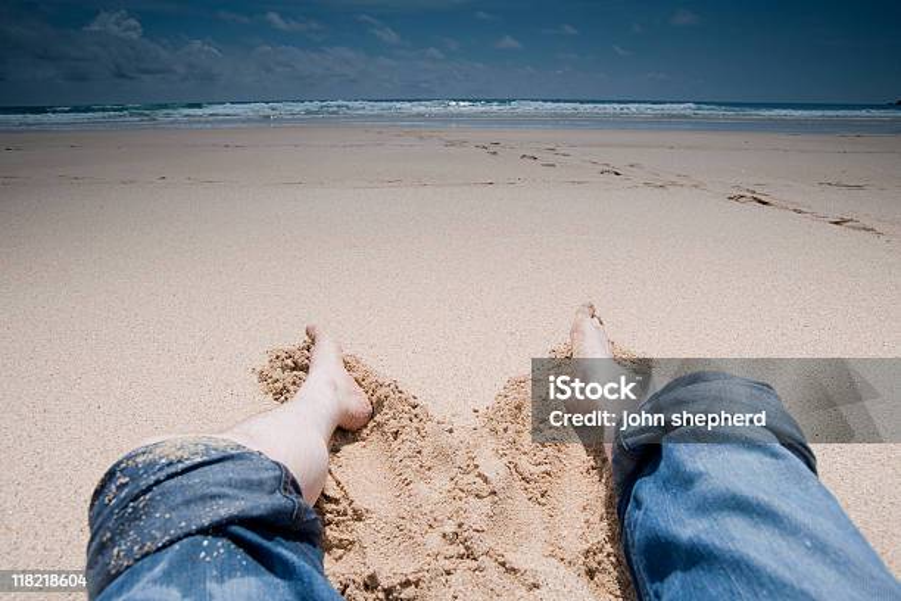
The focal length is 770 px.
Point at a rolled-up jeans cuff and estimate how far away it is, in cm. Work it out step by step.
Location: (189, 503)
Edges: (89, 520), (295, 482)
Size in the image = sqrt((295 - 89)^2 + (520 - 482)^2) = 209 px
Physical size ≈ 17.0 cm
Distance = focal length * physical size / size in the image = 770 * 17.0 / 209 = 62.6 cm
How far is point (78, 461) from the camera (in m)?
0.85
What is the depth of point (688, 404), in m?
0.71
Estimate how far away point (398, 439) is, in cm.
90.1
